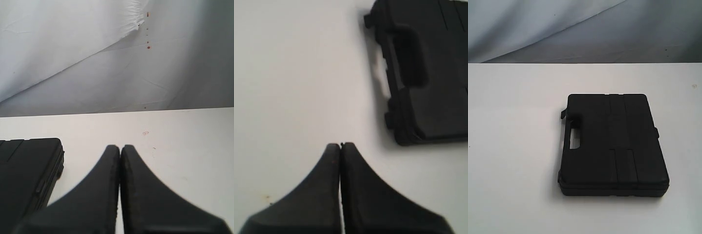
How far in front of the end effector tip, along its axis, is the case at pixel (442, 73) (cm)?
26.0 cm
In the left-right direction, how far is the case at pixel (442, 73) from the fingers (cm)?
15.5 cm to the right
